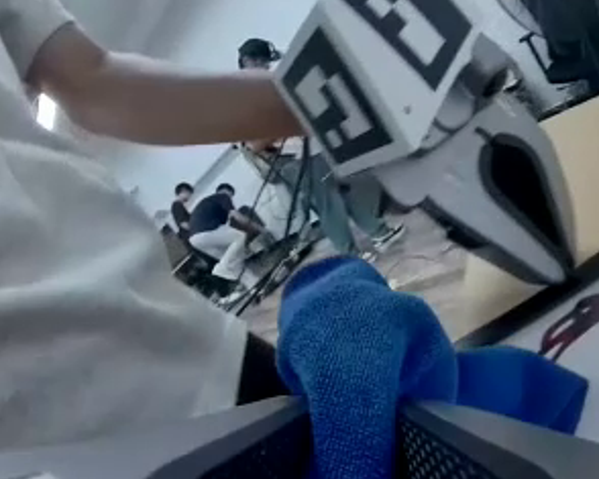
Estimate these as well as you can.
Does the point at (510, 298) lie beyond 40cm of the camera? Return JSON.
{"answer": false}
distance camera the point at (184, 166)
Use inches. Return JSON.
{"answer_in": 155.7}
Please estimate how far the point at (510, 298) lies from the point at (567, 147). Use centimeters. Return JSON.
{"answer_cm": 24.0}
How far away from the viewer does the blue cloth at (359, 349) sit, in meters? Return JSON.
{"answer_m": 0.097}
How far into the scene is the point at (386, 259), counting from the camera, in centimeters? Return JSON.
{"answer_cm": 201.8}
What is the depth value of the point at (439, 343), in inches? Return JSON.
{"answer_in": 4.0}
